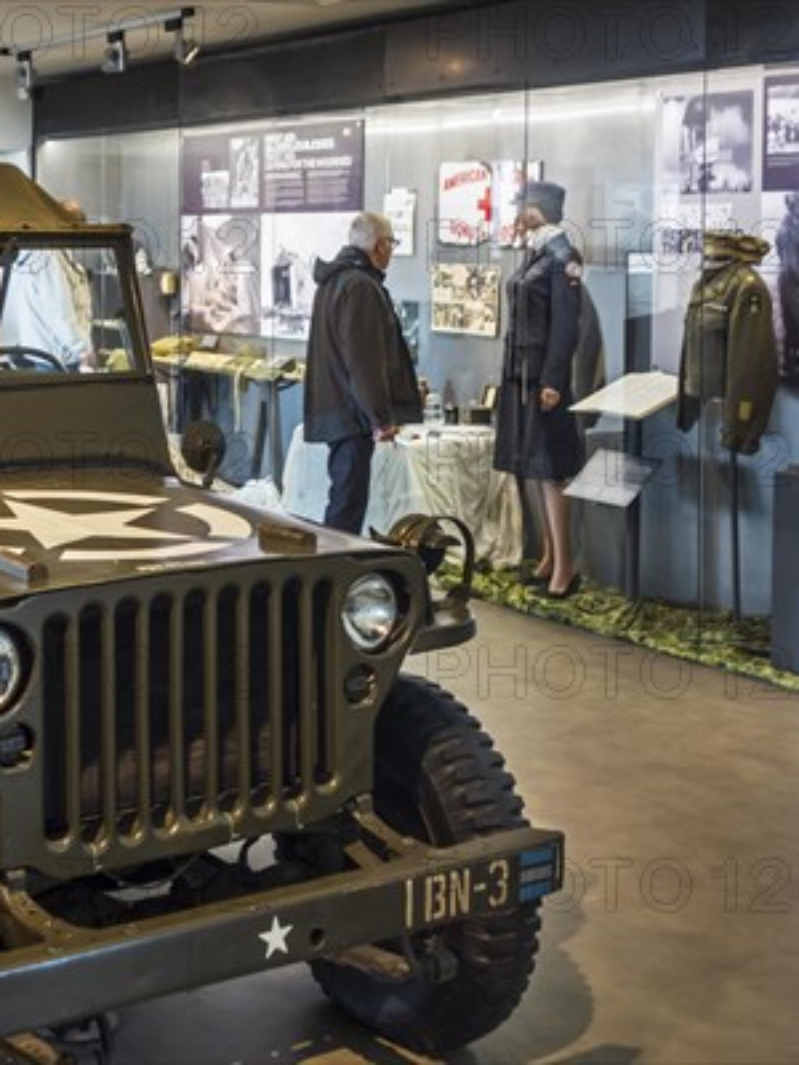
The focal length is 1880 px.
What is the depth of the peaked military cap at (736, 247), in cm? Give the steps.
Edge pixels: (702, 243), (769, 250)
Physical size ~ 29.0 cm
Size in pixels = sqrt((769 - 702)**2 + (250 - 243)**2) = 67 px
Distance = focal length * physical size / size in pixels = 1880 * 29.0 / 67 = 813.7 cm
